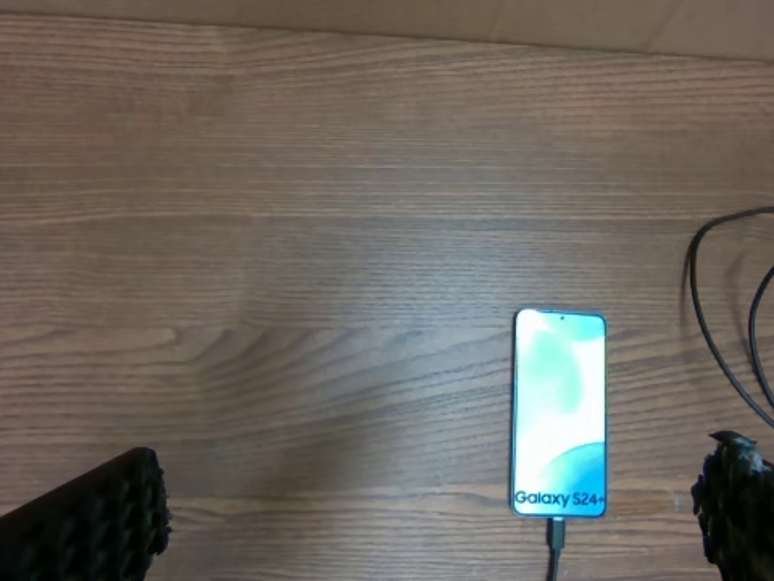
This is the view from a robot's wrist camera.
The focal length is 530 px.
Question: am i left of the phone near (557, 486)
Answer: Yes

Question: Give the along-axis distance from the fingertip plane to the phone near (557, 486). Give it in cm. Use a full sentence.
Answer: The along-axis distance from the fingertips to the phone near (557, 486) works out to 22 centimetres.

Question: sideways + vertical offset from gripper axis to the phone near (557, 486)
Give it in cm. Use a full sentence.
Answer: The sideways and vertical offset from the gripper's axis to the phone near (557, 486) is 11 centimetres to the right and 24 centimetres down.

